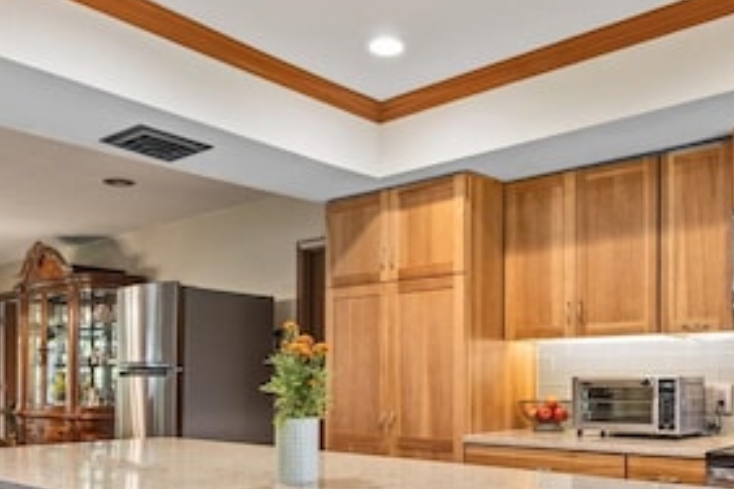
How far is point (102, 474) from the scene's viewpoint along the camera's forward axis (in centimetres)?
196

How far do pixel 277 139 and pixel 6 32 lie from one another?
1.07 metres

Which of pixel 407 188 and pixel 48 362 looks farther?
pixel 48 362

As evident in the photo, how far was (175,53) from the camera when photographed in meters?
2.98

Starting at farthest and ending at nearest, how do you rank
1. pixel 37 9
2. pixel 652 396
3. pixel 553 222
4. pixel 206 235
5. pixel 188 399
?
pixel 206 235 → pixel 188 399 → pixel 553 222 → pixel 652 396 → pixel 37 9

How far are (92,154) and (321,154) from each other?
1.83 meters

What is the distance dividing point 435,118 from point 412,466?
1888 mm

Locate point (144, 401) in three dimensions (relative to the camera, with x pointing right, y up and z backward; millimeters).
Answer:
(-1528, -1114, -5342)

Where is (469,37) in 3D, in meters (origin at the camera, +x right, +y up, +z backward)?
(0.40, 0.75, -2.99)

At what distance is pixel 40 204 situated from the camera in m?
5.98

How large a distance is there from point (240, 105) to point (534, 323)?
167 cm

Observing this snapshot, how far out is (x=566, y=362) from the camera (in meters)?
3.82

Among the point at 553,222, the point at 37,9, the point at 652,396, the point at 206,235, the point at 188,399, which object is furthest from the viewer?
the point at 206,235

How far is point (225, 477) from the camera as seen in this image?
190 cm

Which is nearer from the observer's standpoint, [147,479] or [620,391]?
[147,479]

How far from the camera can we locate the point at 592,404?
10.7 feet

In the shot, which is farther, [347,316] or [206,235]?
[206,235]

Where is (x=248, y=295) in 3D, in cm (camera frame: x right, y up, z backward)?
(-85, -40, -567)

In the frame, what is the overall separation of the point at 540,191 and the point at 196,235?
11.3ft

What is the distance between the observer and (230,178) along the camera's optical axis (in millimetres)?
3824

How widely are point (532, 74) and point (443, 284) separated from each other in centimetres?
104

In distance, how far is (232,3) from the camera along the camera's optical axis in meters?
2.80

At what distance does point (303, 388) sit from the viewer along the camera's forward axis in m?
1.81
